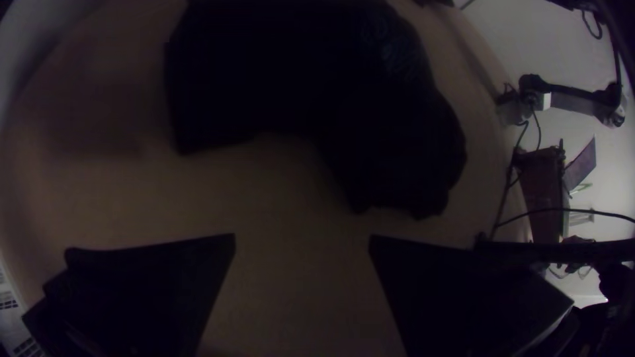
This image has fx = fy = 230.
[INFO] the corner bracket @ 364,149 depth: Corner bracket not visible.
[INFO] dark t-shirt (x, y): 317,86
